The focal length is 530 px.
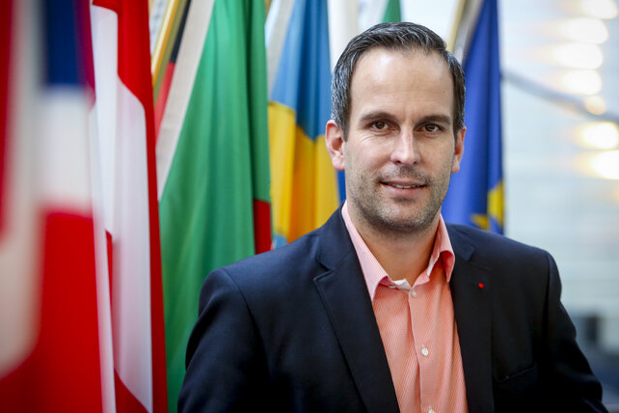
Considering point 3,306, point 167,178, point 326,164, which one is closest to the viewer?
point 3,306

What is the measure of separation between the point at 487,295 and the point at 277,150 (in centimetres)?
96

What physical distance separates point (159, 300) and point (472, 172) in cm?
144

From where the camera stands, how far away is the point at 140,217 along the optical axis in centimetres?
147

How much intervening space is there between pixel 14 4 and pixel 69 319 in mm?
725

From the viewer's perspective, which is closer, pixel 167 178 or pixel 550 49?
pixel 167 178

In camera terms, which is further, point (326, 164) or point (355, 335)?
point (326, 164)

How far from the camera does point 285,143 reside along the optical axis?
6.43 feet

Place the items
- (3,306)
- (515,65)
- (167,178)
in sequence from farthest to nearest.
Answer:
(515,65), (167,178), (3,306)

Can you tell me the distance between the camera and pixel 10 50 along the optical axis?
1.15 m

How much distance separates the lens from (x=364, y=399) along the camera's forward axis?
1.11m

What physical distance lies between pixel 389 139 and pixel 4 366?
1.00 meters

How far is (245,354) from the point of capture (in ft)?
3.66

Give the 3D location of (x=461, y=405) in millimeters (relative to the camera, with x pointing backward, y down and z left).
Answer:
(-1205, 449, -342)

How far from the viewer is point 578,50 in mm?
2807

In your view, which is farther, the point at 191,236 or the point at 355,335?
the point at 191,236

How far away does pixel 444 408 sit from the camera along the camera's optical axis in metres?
1.19

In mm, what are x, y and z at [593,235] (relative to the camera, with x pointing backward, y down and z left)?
(-2755, 150, -1453)

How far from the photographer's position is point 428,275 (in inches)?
51.1

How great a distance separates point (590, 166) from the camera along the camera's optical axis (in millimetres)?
2765

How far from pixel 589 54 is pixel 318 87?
1.64 meters

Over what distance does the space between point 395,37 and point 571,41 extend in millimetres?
2012

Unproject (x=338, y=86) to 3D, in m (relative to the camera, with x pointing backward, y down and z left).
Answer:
(-1.35, -0.31, -0.07)
